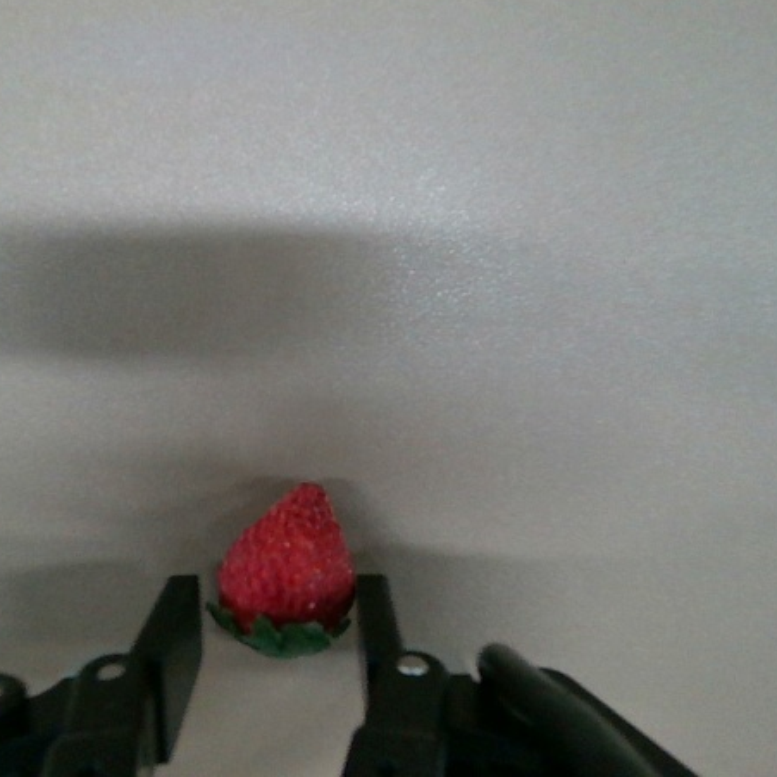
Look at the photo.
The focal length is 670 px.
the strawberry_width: 3cm.
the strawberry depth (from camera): 14cm.
